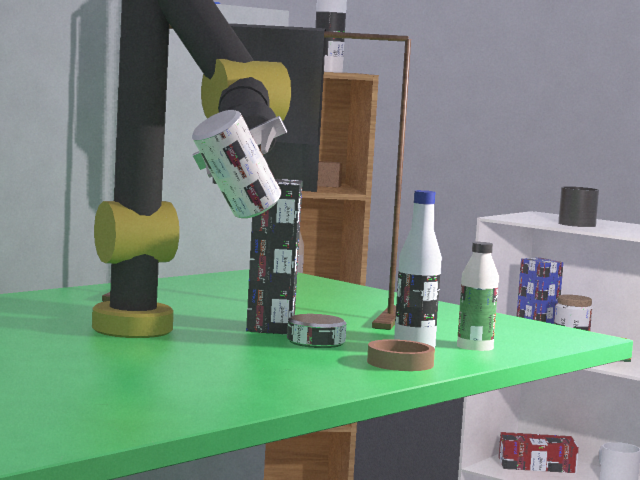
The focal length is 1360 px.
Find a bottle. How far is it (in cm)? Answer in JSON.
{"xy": [419, 276], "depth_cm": 192.1}
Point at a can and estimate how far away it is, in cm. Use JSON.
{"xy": [316, 330], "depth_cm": 193.7}
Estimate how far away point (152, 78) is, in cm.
191.5
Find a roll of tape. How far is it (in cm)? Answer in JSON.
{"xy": [401, 355], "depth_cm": 182.6}
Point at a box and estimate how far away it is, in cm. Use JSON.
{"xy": [275, 262], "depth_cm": 201.2}
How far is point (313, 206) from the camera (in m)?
3.600
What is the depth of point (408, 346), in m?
1.908
